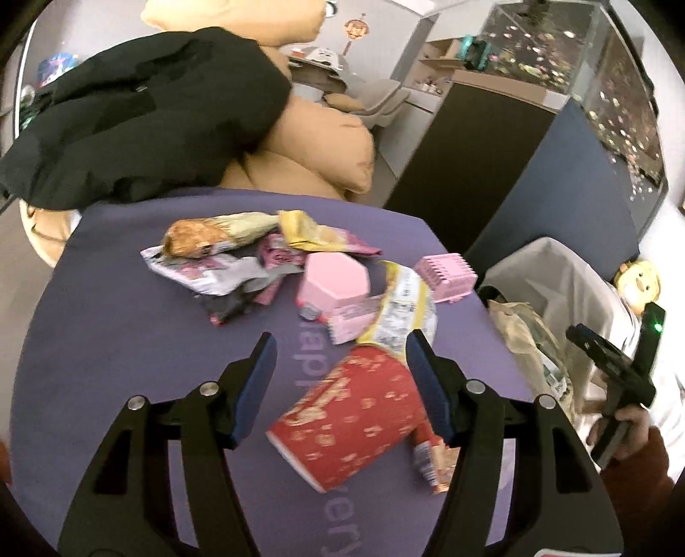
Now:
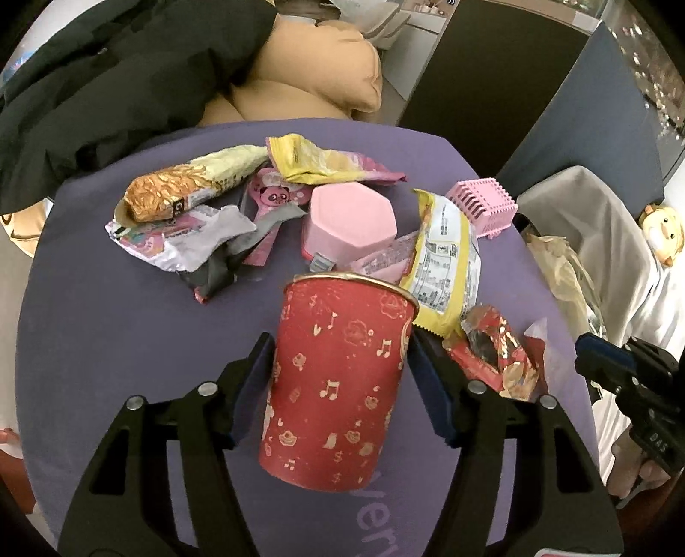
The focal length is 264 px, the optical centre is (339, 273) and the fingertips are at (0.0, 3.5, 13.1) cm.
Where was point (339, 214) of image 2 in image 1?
[326, 275]
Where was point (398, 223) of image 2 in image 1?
[371, 286]
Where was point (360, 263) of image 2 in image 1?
[339, 311]
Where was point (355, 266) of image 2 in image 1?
[335, 313]
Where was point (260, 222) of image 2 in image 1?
[269, 273]
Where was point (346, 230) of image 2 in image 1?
[331, 286]
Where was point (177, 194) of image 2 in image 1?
[207, 241]
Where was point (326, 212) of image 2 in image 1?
[317, 272]
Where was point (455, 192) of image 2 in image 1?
[421, 265]
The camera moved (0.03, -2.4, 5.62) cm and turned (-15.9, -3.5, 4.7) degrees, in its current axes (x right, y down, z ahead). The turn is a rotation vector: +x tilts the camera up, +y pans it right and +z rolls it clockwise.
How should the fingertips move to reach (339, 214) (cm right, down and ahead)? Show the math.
Same point in image 1: (326, 275)
Lens distortion: too large to triangulate
Depth by eye ≈ 16.6 cm
Right of the camera = (x − centre x) × depth ÷ focal length = (339 − 339) × 16.6 ÷ 264 = 0.0 cm
Down from the camera = (y − centre y) × depth ÷ focal length = (214 − 273) × 16.6 ÷ 264 = -3.7 cm
From the fingertips = (right, down, depth) − fingertips = (0.0, -3.7, 16.6) − (0.0, 3.5, 13.1) = (0.0, -7.2, 3.5) cm
Between the fingers? no
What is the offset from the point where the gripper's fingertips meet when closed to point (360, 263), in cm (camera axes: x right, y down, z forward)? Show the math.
Same point in image 1: (339, 311)
Lens distortion: small
Corrected for the turn = (339, 311) rotated by (15.9, 3.5, -4.7) degrees = (355, 237)
Parallax in y = 237 − 263 = -26 px
Pixels from centre = 237 − 273 = -36 px
Depth = (focal length × move down − pixels from centre × move ahead) ÷ parallax = (264 × (-2.4) − (-36) × 5.62) ÷ (-26) = (-633.6 − (-202.32)) ÷ (-26) = -431.28 ÷ (-26) = 16.6 cm
Right of the camera = (x − centre x) × depth ÷ focal length = (360 − 339) × 16.6 ÷ 264 = 1.3 cm
Down from the camera = (y − centre y) × depth ÷ focal length = (263 − 273) × 16.6 ÷ 264 = -0.6 cm
From the fingertips = (right, down, depth) − fingertips = (1.3, -0.6, 16.6) − (0.0, 3.5, 13.1) = (1.3, -4.1, 3.5) cm
Between the fingers? no
